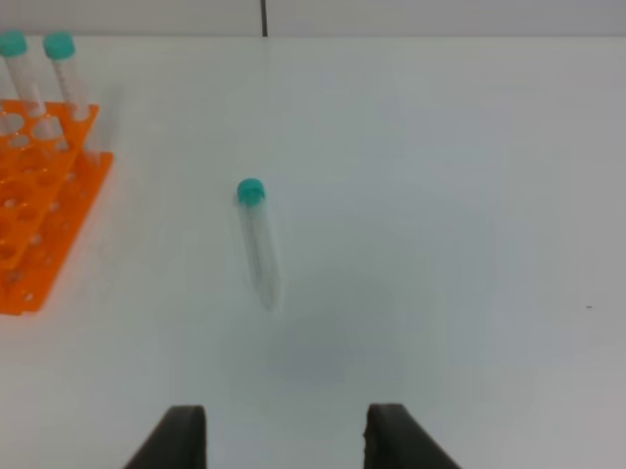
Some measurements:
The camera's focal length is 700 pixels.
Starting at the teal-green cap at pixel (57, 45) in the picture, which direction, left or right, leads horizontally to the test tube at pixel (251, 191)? right
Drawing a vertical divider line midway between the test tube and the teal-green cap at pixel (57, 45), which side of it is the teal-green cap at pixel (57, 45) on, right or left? left
